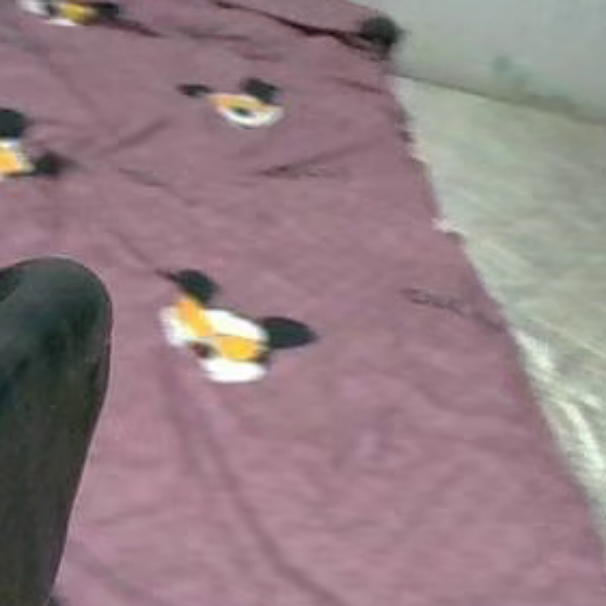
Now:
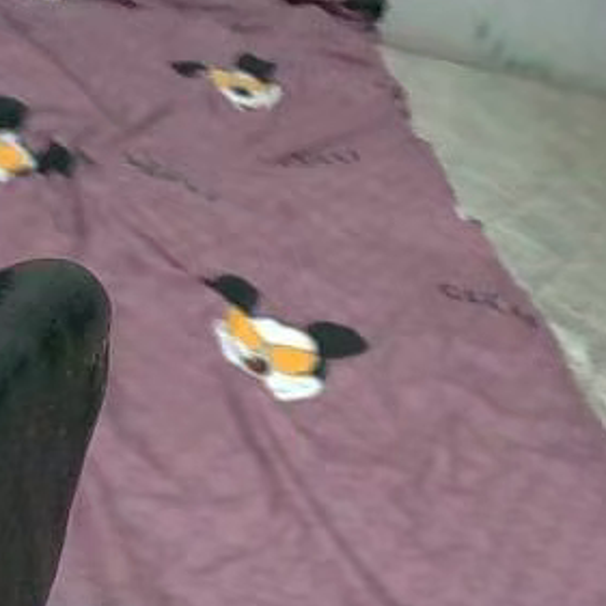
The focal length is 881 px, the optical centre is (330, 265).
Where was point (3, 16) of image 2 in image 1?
[24, 40]
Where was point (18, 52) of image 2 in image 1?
[31, 72]
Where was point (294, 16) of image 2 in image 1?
[308, 45]
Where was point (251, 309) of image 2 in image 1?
[207, 301]
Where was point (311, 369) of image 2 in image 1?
[255, 357]
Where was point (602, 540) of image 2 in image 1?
[517, 526]
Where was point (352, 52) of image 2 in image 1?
[361, 80]
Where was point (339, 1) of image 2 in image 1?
[354, 32]
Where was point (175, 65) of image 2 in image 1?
[180, 87]
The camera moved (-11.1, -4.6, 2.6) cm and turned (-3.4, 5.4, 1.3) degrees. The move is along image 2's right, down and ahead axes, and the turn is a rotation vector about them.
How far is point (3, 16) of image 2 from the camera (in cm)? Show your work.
Match in image 1: (24, 40)
Lens distortion: small
Corrected for the turn = (24, 40) rotated by (3.4, -5.4, -1.3) degrees = (-85, -18)
Parallax in x = -85 - 3 = -88 px
Pixels from centre = -85 - 330 = -415 px
Depth = (focal length · move right - pixels from centre · move ahead) / parallax = (881 · (-11.1) - (-415) · 2.6) / (-88) = (-9779.1 - (-1079)) / (-88) = -8700.1 / (-88) = 98.9 cm
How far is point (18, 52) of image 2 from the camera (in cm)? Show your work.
Match in image 1: (31, 72)
Lens distortion: small
Corrected for the turn = (31, 72) rotated by (3.4, -5.4, -1.3) degrees = (-76, 16)
Parallax in x = -76 - 18 = -94 px
Pixels from centre = -76 - 330 = -406 px
Depth = (focal length · move right - pixels from centre · move ahead) / parallax = (881 · (-11.1) - (-406) · 2.6) / (-94) = (-9779.1 - (-1055.6)) / (-94) = -8723.5 / (-94) = 92.8 cm
